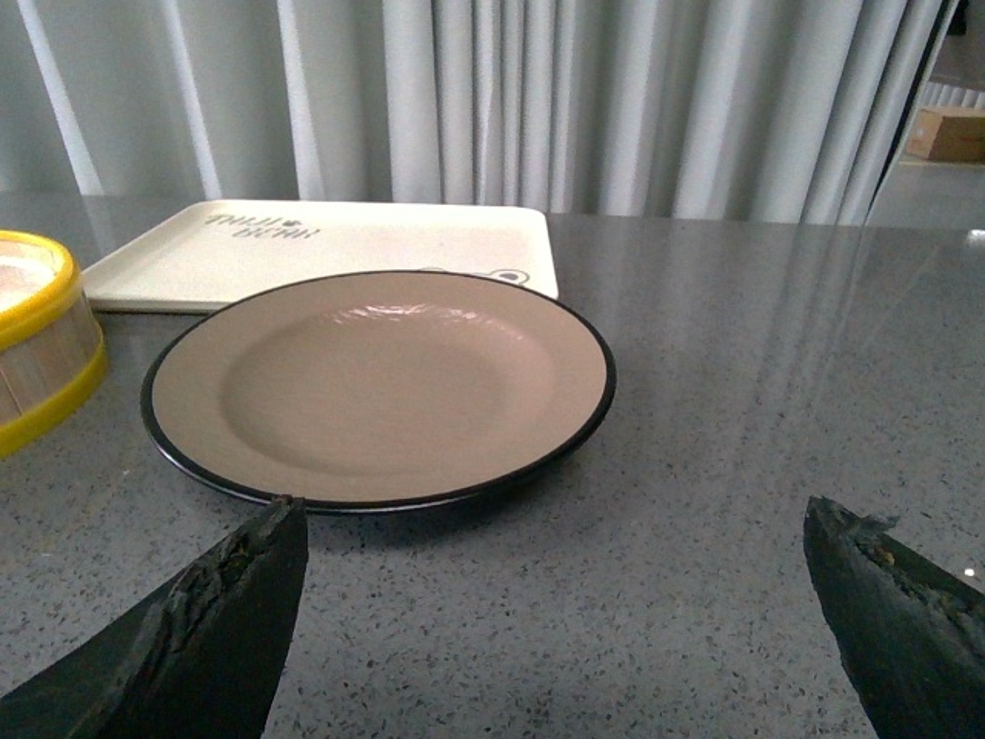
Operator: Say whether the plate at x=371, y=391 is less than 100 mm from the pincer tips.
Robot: No
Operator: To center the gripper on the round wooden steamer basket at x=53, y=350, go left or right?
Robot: Going by the photo, left.
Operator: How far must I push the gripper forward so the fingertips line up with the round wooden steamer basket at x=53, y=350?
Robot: Estimated 21.7 cm.
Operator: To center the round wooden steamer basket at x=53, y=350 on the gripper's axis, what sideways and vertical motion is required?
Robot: Move the gripper 24.8 cm left and 8.3 cm down.
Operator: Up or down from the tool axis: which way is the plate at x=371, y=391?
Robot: For pointing at the plate at x=371, y=391, the required vertical shift in the tool frame is down.
